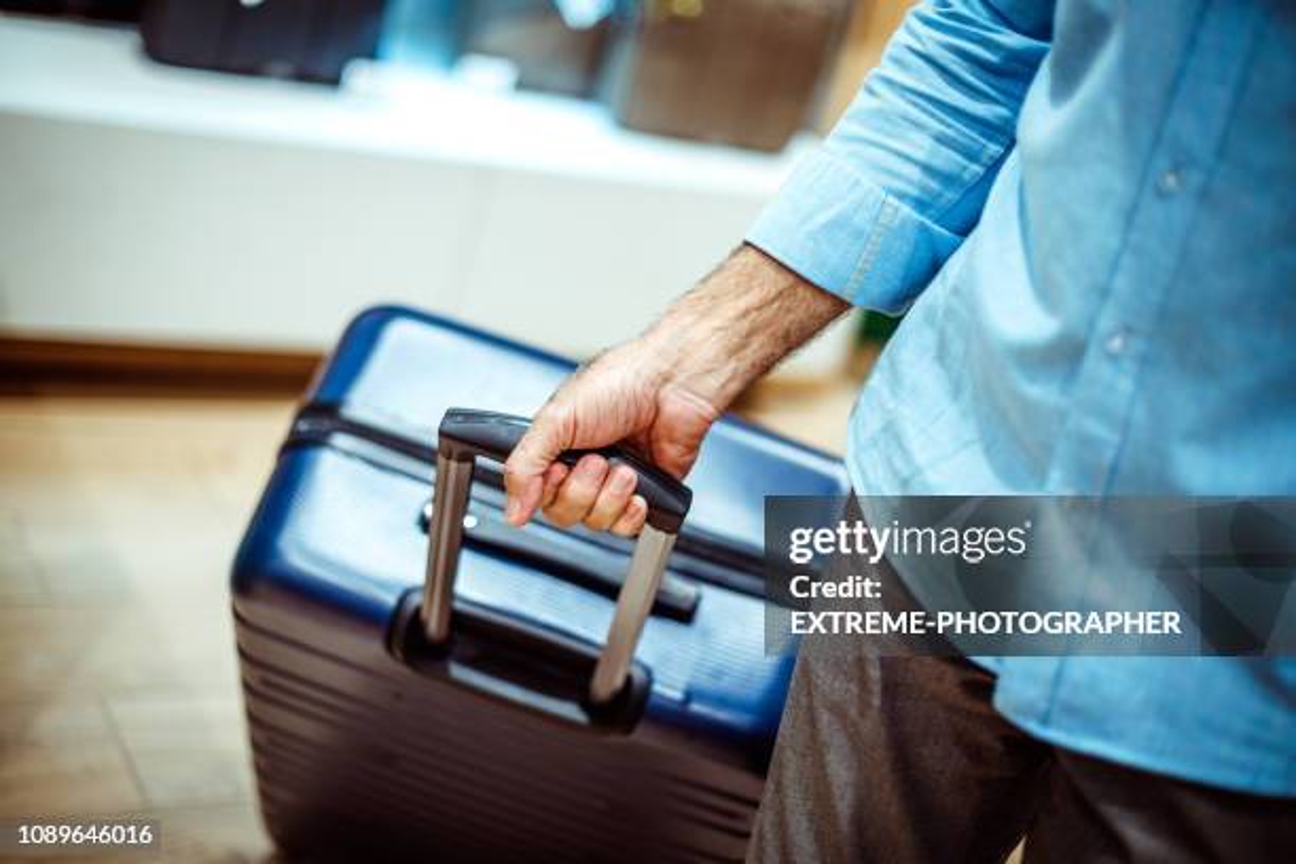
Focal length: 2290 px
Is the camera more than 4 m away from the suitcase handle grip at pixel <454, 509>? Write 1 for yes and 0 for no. 0
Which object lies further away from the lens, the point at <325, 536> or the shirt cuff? the point at <325, 536>
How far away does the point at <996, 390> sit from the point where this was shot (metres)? 1.17 m
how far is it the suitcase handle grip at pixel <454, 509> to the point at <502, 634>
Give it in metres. 0.17 m
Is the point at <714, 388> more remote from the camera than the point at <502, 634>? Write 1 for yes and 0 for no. 0
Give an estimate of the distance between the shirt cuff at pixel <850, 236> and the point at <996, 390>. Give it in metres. 0.18 m
